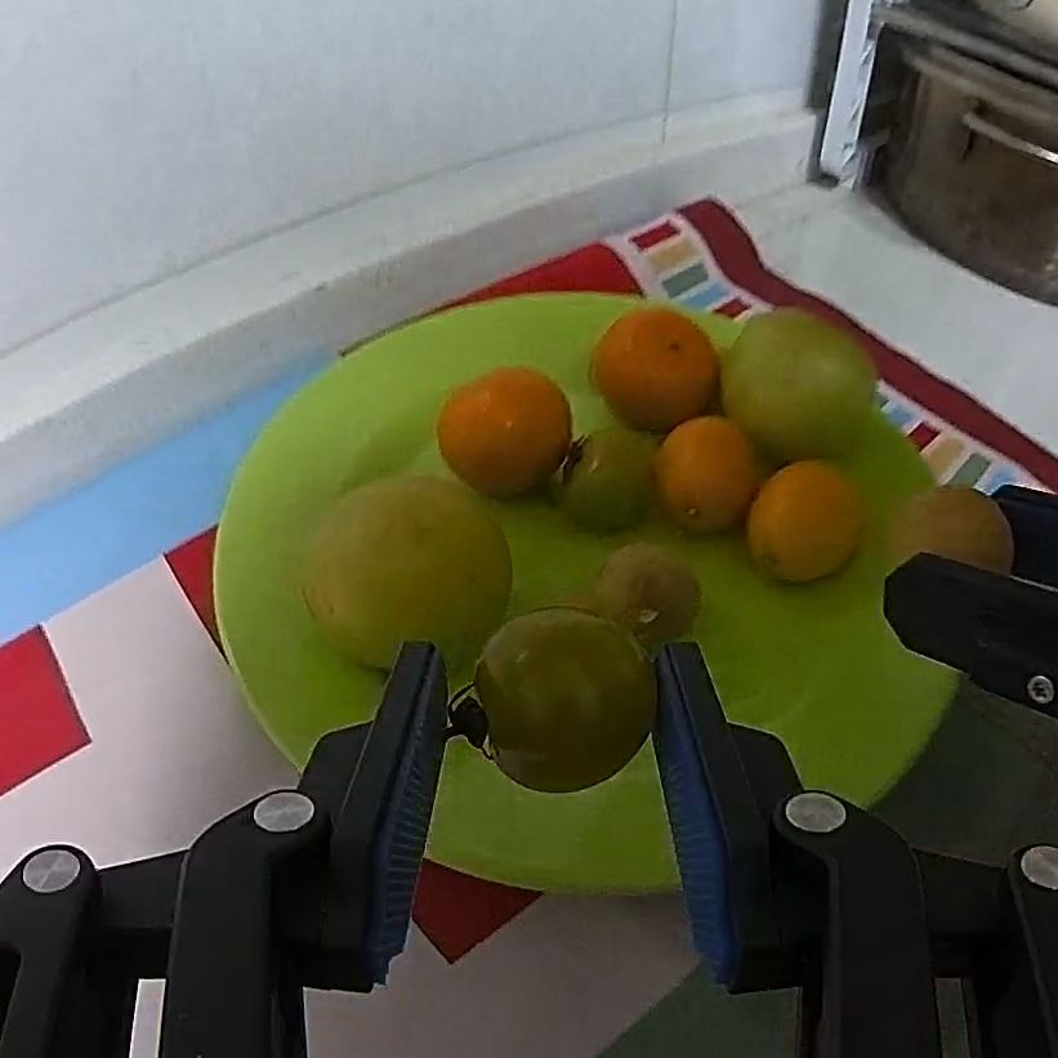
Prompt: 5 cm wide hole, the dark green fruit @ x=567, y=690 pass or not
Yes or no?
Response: yes

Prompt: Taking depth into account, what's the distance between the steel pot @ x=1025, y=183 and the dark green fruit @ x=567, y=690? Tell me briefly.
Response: About 37.1 cm, straight-line.

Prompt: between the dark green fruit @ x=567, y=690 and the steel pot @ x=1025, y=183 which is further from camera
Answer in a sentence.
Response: The steel pot is further.

